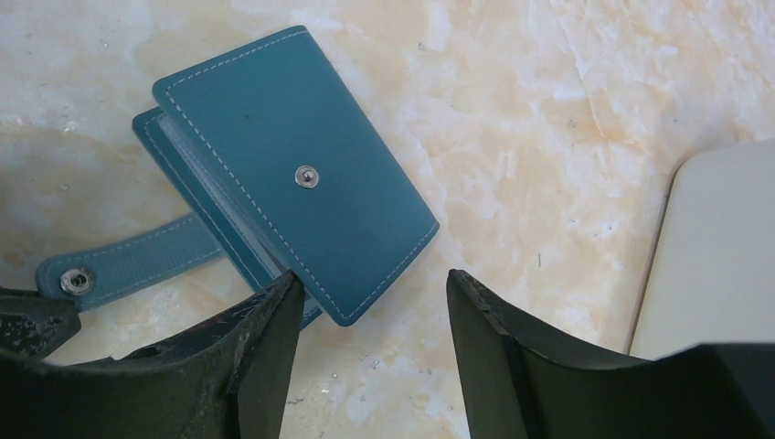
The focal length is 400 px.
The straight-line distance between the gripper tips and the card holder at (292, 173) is 5 centimetres.
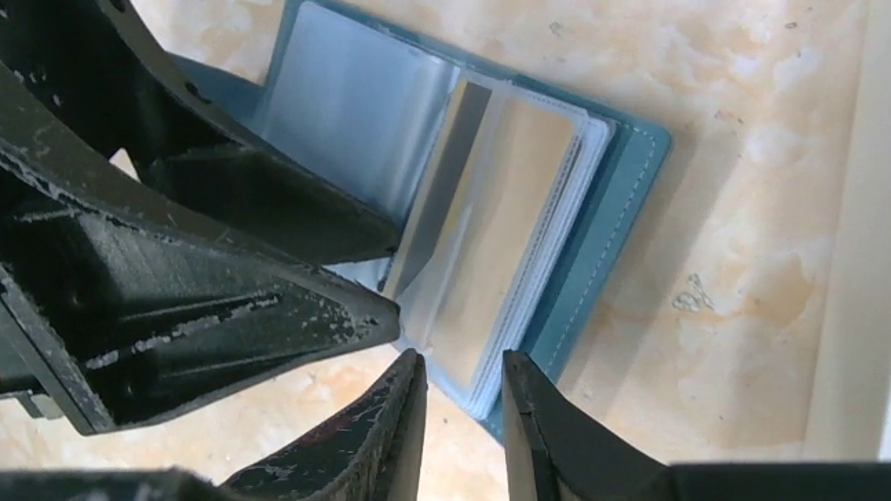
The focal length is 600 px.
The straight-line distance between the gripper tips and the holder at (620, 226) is 6 centimetres.
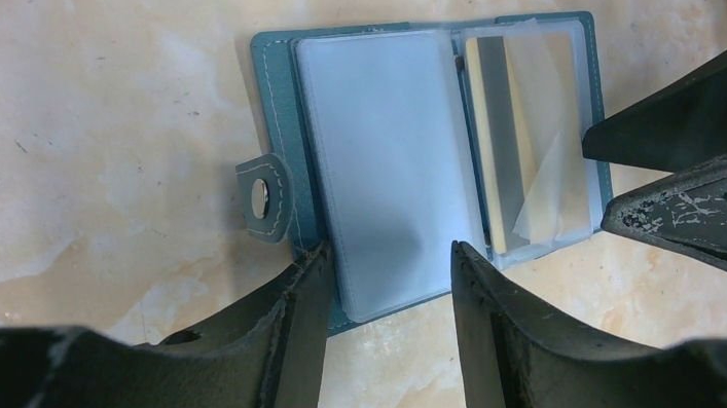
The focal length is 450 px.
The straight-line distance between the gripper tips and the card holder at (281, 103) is 6 centimetres.
